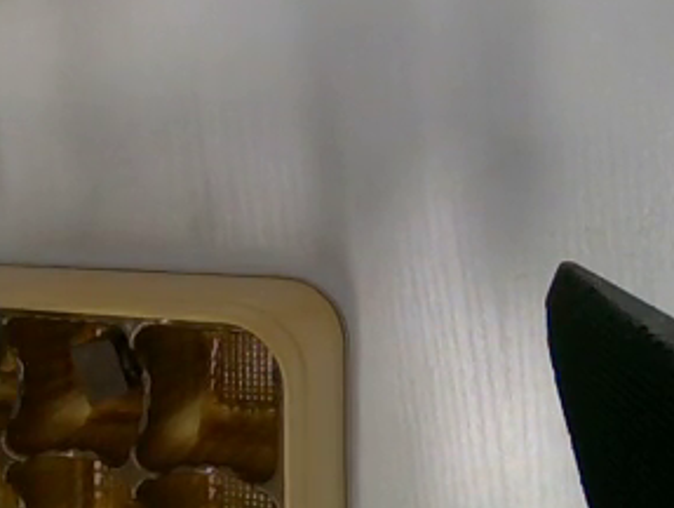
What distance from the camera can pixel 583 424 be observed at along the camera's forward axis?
138 mm

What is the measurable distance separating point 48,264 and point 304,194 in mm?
99

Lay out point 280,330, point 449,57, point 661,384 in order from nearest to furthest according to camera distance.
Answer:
point 661,384, point 280,330, point 449,57

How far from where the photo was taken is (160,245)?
1.014 ft

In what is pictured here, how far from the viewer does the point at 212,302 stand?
0.855 ft

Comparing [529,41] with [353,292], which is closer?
[529,41]

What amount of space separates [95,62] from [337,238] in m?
0.103

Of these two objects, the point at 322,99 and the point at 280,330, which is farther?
the point at 322,99

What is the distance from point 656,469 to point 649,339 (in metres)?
0.015

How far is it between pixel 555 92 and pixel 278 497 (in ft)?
0.452

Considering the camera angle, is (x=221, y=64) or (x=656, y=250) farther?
(x=221, y=64)

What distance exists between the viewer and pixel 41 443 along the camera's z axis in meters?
0.278

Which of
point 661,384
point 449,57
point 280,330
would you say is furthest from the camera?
point 449,57

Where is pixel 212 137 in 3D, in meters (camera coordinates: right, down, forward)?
(-0.041, -0.038, 0.299)

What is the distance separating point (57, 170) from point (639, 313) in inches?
9.41

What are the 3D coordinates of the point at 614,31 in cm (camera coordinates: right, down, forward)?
(7.9, -6.4, 26.2)

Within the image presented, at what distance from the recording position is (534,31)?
0.268 m

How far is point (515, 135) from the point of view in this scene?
0.899 ft

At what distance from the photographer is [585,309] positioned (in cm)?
13.6

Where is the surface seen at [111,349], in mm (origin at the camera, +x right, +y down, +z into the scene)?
(-70, 29, 286)

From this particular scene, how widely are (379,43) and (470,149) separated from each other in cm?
4.3

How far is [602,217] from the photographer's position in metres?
0.271

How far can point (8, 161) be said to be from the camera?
320mm
